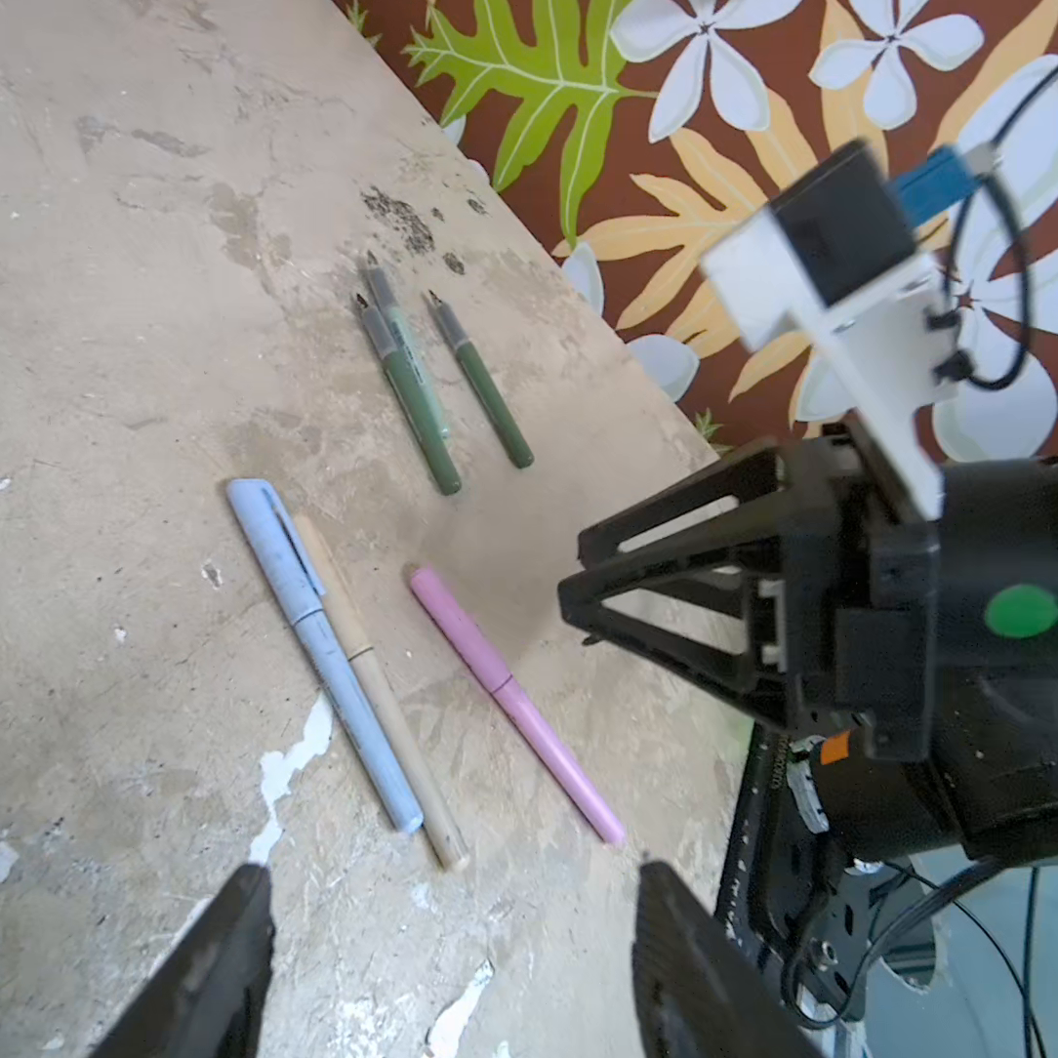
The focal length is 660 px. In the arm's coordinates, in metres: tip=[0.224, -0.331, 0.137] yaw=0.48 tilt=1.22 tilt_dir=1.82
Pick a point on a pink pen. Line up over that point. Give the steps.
Pink pen: pixel (481, 658)
Going straight down, the gripper lands at: (193, 1005)
Error right in the image ≈ 0.092 m
Error up in the image ≈ 0.121 m
Image right, in the arm's axes = (cos(yaw), sin(yaw)) = (cos(0.48), sin(0.48)) = (0.887, 0.462)
Image up, in the arm's axes = (-sin(yaw), cos(yaw)) = (-0.462, 0.887)
Move = error right * image right + error up * image up = 0.092 * (0.887, 0.462) + 0.121 * (-0.462, 0.887) = (0.026, 0.150) m
Goal = tip + move = (0.224, -0.331) + (0.026, 0.150) = (0.250, -0.181) m
Distance to move = sqrt(0.026^2 + 0.150^2) = 0.152 m
Lined up to begin with (within 0.02 m)? 0.152 >= 0.02, so no
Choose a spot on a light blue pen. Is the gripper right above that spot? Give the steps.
Light blue pen: pixel (266, 524)
Going straight down, the gripper lands at: (193, 1005)
Error right in the image ≈ -0.012 m (as if seen from straight overhead; perspective puts the point's pixel right of the landing spot)
Error up in the image ≈ 0.140 m
Image right, in the arm's axes = (cos(yaw), sin(yaw)) = (cos(0.48), sin(0.48)) = (0.887, 0.462)
Image up, in the arm's axes = (-sin(yaw), cos(yaw)) = (-0.462, 0.887)
Move = error right * image right + error up * image up = -0.012 * (0.887, 0.462) + 0.140 * (-0.462, 0.887) = (-0.075, 0.119) m
Goal = tip + move = (0.224, -0.331) + (-0.075, 0.119) = (0.149, -0.212) m
Distance to move = sqrt((-0.075)^2 + 0.119^2) = 0.141 m
Lined up (within 0.02 m)? 0.141 >= 0.02, so no
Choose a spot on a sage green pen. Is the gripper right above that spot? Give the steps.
Sage green pen: pixel (442, 312)
Going straight down, the gripper lands at: (193, 1005)
Error right in the image ≈ 0.066 m
Error up in the image ≈ 0.335 m
Image right, in the arm's axes = (cos(yaw), sin(yaw)) = (cos(0.48), sin(0.48)) = (0.887, 0.462)
Image up, in the arm's axes = (-sin(yaw), cos(yaw)) = (-0.462, 0.887)
Move = error right * image right + error up * image up = 0.066 * (0.887, 0.462) + 0.335 * (-0.462, 0.887) = (-0.096, 0.328) m
Goal = tip + move = (0.224, -0.331) + (-0.096, 0.328) = (0.128, -0.003) m
Distance to move = sqrt((-0.096)^2 + 0.328^2) = 0.342 m
Lined up (within 0.02 m)? 0.342 >= 0.02, so no
